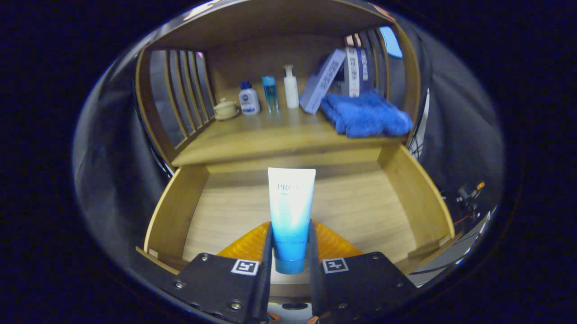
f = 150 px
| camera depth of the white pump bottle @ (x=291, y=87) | 415 millimetres |
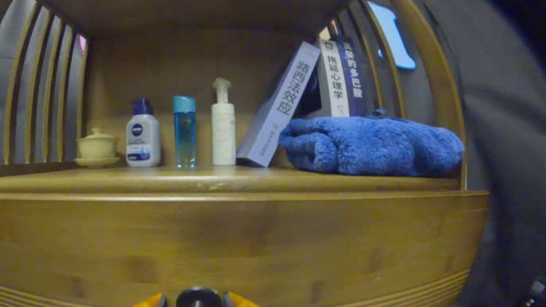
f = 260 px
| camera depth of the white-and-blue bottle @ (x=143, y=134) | 402 millimetres |
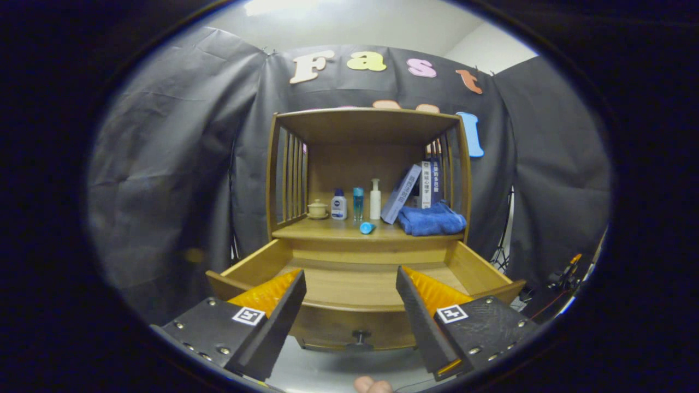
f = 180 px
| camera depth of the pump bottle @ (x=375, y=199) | 715 millimetres |
